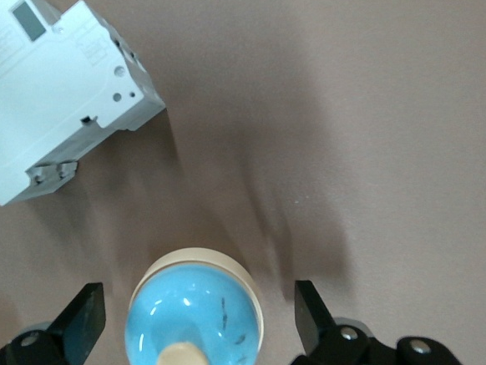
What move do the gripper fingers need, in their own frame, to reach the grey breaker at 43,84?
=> Left: 2.2 in; up: 3.8 in; back: 1.3 in
